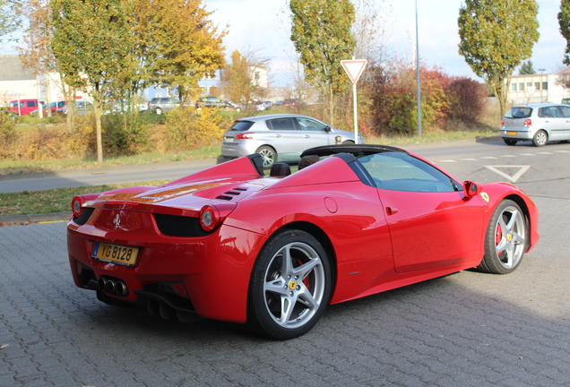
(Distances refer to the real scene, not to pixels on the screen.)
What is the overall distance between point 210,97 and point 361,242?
27435 mm

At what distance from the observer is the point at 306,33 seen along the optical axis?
2562 cm

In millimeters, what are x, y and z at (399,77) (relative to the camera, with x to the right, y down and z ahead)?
(6479, -6581, 33906)

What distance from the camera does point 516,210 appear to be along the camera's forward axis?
5879mm

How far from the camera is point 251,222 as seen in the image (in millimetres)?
3855

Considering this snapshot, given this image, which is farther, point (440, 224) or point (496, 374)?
point (440, 224)

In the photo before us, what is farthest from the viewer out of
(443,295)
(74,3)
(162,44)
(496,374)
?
(162,44)

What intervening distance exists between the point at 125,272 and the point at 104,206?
0.63 metres

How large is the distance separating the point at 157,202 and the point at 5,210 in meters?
7.82

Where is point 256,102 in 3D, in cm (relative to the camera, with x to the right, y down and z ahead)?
(-140, -452, 2973)

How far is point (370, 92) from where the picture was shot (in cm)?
3303

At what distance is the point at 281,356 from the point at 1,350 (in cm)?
190

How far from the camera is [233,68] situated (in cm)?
2961

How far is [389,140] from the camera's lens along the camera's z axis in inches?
1091

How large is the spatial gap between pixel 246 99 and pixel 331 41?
18.6 feet

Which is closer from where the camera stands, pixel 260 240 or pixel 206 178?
pixel 260 240

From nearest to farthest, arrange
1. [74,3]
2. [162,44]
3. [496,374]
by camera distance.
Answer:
[496,374]
[74,3]
[162,44]

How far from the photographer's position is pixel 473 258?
5.42 meters

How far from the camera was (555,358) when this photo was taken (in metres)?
3.69

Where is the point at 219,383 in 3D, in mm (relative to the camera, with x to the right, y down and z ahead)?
(-374, 1082, 3396)

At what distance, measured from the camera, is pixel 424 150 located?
23.6 meters

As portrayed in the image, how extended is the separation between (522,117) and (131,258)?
2261 cm

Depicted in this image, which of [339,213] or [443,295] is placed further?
[443,295]
